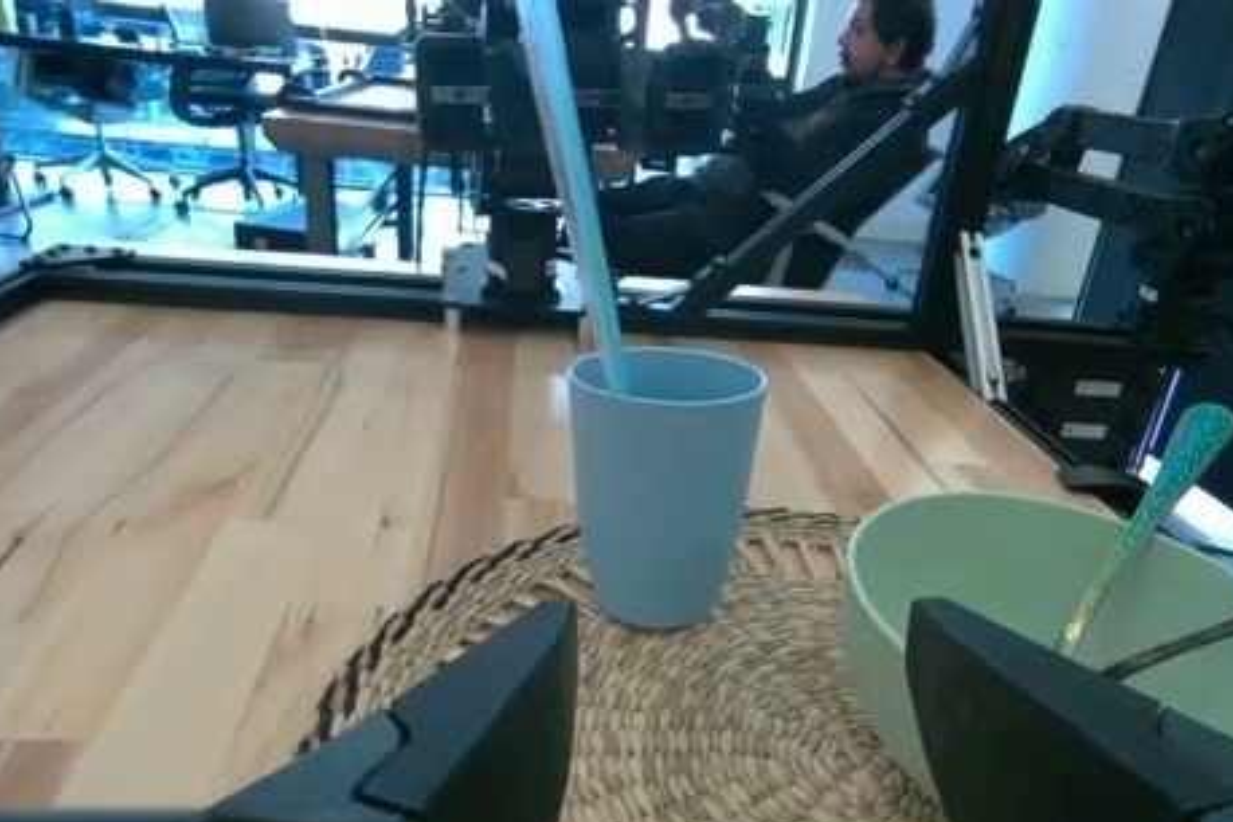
Operator: Measure longest side of the cup at pixel (667, 439). Answer in cm. Number only.
Robot: 11.6
Operator: How far away does the cup at pixel (667, 439) sit from the point where this was shot in cm? Number only.
Robot: 31.7
Operator: What width must the gripper clear to close on the cup at pixel (667, 439) in cm? Number only.
Robot: 6.8
Operator: What's the distance to the straw at pixel (570, 151) from the camera position in cm? Number only.
Robot: 28.1
